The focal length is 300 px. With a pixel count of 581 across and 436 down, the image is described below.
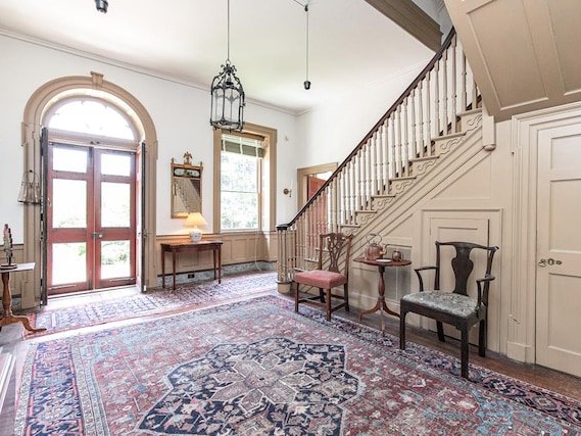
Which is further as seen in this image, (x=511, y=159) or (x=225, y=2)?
(x=225, y=2)

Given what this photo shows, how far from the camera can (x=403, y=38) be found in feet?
14.1

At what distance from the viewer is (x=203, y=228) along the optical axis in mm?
6180

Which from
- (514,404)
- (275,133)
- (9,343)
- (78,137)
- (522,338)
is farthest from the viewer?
(275,133)

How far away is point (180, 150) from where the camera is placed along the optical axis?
5835 mm

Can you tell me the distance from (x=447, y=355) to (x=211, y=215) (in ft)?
15.9

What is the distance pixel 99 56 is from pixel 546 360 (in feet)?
22.7

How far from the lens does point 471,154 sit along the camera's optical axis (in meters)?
2.93

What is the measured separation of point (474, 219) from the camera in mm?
2934

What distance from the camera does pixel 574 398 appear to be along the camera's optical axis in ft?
6.72

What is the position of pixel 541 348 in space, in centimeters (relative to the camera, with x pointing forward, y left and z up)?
(253, -217, -113)

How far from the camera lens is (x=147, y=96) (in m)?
5.46

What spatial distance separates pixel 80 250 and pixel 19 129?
196 centimetres

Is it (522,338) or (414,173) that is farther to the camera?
(414,173)

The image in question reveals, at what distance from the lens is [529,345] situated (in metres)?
2.57

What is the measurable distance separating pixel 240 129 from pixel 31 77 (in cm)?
347

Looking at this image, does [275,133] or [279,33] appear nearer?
[279,33]

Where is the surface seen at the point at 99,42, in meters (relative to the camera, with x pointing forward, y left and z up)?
(4.58, 2.79, 2.57)

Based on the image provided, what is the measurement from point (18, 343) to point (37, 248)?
1766mm

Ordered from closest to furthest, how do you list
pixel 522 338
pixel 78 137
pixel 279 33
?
pixel 522 338 → pixel 279 33 → pixel 78 137

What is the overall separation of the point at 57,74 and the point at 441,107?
5826mm

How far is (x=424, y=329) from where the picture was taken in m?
3.34

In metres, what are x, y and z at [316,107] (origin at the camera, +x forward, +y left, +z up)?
(7.11, -0.61, 2.59)
